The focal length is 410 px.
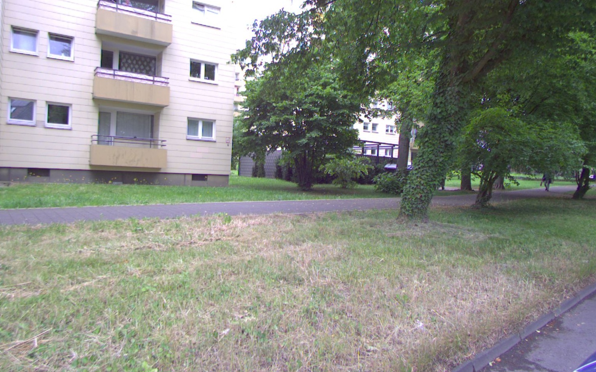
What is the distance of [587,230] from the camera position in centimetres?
977

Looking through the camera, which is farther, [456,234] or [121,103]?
[121,103]

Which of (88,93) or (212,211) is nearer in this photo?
(212,211)

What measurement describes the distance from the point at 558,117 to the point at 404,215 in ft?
23.7

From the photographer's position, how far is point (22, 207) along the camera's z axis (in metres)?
8.77

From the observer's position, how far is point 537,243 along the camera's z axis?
738 cm

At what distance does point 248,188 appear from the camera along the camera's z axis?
1771 centimetres

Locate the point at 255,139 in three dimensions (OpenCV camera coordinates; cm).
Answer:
(-193, -202, 1829)

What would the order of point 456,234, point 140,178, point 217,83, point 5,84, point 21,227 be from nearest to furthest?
point 21,227
point 456,234
point 5,84
point 140,178
point 217,83

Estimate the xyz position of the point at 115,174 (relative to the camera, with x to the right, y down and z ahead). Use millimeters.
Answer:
(-7779, -442, 16815)

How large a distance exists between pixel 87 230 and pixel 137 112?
13225mm

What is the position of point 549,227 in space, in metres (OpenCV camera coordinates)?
(5.60, 0.88, 9.87)

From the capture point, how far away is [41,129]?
49.5ft

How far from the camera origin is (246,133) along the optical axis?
794 inches

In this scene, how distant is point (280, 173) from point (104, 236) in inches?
789

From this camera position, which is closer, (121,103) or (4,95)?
(4,95)

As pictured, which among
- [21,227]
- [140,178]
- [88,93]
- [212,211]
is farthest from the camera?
[140,178]

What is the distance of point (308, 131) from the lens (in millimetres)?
17157

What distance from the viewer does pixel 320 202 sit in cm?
1313

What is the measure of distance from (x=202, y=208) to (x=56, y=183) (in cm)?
759

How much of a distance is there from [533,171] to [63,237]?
1139 centimetres

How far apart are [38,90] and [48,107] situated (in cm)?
256

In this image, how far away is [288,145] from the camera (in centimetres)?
1940
